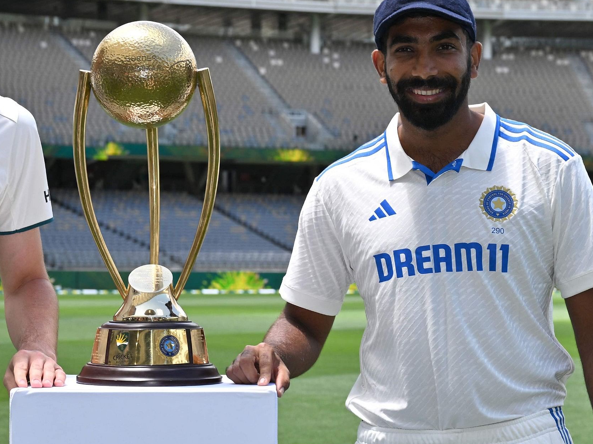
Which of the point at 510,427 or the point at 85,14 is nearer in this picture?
the point at 510,427

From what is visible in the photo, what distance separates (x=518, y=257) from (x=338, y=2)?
4219cm

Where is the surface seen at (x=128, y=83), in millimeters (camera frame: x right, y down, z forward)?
(-376, -308, 2677)

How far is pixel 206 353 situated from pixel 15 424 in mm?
445

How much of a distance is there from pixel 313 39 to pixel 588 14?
10.3m

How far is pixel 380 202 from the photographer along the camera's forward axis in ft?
9.63

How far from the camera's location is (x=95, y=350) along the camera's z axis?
2700mm

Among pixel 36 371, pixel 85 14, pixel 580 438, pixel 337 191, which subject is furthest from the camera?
pixel 85 14

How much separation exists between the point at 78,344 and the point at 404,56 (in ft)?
45.3

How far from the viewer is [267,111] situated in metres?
43.5

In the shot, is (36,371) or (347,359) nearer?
(36,371)

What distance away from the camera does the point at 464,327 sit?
2.85 m

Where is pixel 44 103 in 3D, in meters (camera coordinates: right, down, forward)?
(-8.45, -3.99, 40.06)

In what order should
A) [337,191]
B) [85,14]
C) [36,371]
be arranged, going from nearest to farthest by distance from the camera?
[36,371], [337,191], [85,14]

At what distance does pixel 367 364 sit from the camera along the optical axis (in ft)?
9.80

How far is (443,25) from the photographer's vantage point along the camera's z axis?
2.80 metres

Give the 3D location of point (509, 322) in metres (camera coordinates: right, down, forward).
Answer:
(0.50, 0.24, 2.87)

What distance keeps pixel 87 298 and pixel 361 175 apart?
92.1 ft

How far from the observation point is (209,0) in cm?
4324

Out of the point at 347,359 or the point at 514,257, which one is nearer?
the point at 514,257

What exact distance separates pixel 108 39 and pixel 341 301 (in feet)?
3.14

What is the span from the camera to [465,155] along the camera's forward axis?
290 cm

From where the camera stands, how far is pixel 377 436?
9.54 ft
